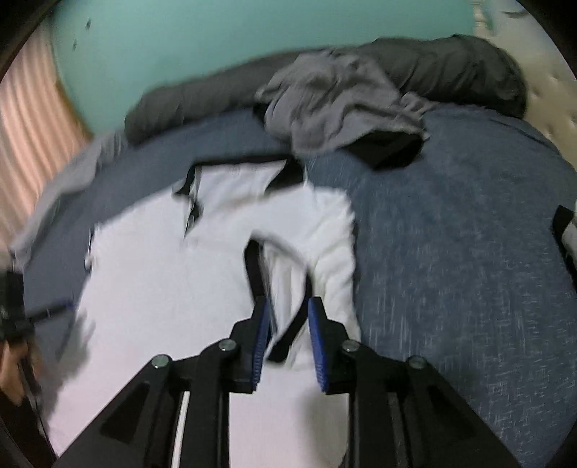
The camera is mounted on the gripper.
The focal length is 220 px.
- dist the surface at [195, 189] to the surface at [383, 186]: 12.5 inches
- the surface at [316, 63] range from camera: 15.7 inches
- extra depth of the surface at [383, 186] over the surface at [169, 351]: 3.9 inches
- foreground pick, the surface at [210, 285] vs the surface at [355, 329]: The surface at [355, 329]
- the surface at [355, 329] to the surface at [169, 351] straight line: 7.4 inches
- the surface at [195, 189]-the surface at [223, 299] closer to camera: The surface at [223, 299]
